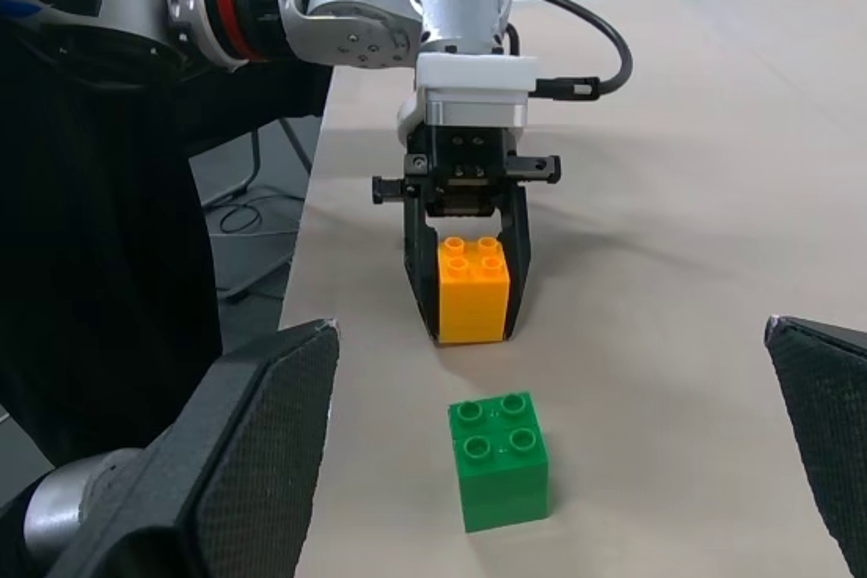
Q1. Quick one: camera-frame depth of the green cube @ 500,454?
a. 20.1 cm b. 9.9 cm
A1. a.

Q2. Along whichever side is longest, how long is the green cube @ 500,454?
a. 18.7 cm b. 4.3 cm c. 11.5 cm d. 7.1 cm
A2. b.

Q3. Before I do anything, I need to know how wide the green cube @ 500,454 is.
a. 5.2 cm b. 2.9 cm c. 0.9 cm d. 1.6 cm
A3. b.

